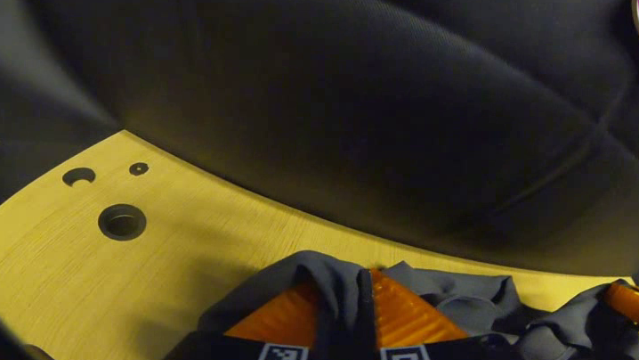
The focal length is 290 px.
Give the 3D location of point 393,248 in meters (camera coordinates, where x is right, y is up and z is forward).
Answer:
(0.084, -0.092, 0.316)

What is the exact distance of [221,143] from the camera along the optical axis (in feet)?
0.85

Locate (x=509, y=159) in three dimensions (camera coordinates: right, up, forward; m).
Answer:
(0.130, 0.012, 0.164)

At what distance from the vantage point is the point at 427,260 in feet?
1.01

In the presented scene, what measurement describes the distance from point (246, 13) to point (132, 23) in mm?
122

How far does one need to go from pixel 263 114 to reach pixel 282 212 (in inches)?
5.95

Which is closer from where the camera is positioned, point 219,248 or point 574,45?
point 574,45

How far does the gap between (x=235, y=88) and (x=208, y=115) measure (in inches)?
2.10

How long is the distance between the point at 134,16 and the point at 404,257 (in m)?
0.38

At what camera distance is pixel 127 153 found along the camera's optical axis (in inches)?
12.44

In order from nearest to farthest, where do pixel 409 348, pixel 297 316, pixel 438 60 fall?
pixel 409 348
pixel 297 316
pixel 438 60

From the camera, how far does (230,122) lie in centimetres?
22.9

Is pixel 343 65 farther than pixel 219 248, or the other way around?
pixel 219 248

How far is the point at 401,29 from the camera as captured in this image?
0.12m

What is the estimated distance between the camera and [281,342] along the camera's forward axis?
3.29 inches

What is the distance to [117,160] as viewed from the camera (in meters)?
0.30

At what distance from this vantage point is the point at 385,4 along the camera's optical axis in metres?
0.11

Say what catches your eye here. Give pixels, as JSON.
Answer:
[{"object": "grey collared garment", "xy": [487, 316]}, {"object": "wooden table", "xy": [77, 281]}]
